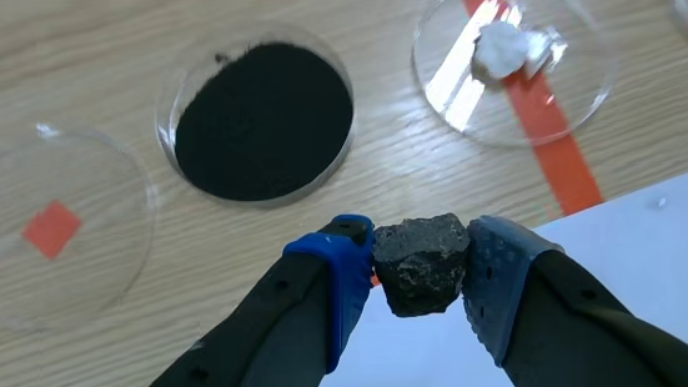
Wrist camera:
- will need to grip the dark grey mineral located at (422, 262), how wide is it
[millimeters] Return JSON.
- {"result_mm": 24}
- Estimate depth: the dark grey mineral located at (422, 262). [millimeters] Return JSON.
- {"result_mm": 127}
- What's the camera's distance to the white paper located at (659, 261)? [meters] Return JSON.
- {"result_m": 0.21}
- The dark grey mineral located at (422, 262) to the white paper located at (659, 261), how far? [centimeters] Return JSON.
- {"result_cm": 14}
